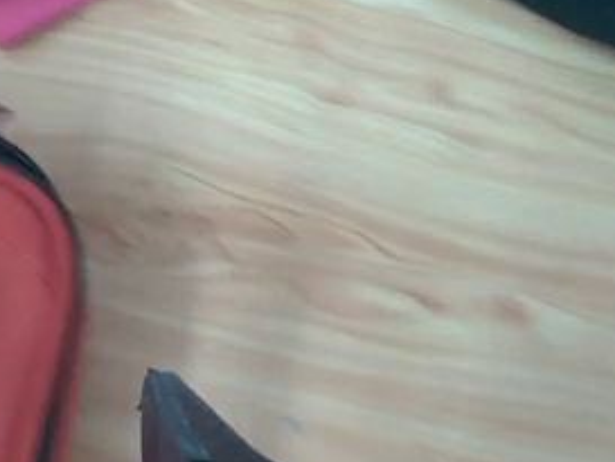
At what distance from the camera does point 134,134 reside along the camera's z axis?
0.355m

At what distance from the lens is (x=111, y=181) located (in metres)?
0.350

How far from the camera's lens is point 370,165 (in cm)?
36.9

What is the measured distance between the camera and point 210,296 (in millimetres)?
349

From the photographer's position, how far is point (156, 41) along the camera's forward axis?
1.190 feet

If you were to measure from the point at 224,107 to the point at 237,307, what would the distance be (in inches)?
2.92

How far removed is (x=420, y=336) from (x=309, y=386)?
0.139 feet

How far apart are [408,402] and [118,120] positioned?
0.144 m

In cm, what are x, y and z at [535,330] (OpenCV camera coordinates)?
(7.5, 3.5, 36.8)

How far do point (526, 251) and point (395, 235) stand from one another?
0.045 metres

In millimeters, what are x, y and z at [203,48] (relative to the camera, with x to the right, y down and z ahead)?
(-39, -68, 366)

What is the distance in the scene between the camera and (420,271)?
36.4cm

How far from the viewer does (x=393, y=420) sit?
35.3cm

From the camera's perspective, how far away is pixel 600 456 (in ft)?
1.193

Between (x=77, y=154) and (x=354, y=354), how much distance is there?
122 millimetres

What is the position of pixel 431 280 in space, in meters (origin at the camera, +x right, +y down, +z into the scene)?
(0.041, 0.018, 0.365)

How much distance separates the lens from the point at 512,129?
38.0 cm
